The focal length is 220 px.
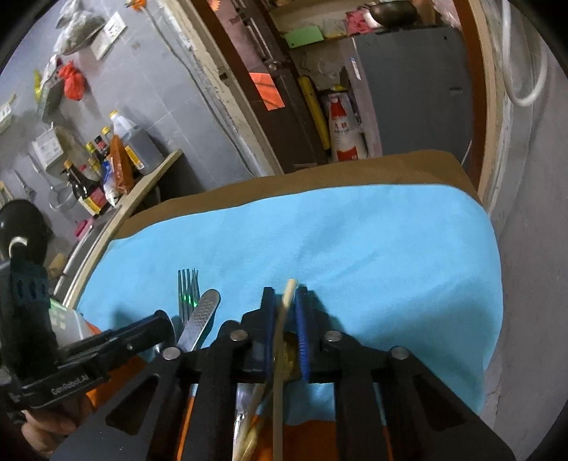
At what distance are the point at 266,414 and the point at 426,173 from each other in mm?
185

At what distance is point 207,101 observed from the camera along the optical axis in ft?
1.552

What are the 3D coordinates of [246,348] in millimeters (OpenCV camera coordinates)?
(-14, 44, 77)

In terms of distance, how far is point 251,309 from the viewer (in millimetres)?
130

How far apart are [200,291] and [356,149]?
151.2cm

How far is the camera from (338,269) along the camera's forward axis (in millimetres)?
119

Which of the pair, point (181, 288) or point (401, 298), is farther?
point (181, 288)

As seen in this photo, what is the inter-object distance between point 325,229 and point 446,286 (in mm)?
81

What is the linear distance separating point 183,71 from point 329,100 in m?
1.195

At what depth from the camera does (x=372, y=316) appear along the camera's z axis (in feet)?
0.321

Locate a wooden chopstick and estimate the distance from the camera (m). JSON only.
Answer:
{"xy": [278, 378], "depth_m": 0.096}

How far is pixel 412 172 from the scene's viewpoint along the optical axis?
0.436 ft

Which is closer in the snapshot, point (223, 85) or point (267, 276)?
point (267, 276)

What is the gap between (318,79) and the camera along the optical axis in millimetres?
1304

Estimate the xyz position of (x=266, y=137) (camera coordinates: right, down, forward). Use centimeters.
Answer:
(-4.5, -30.0, 60.5)

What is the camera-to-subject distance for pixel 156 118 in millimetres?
519

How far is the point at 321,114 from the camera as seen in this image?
1.355 metres

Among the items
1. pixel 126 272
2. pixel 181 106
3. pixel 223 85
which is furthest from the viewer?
pixel 181 106
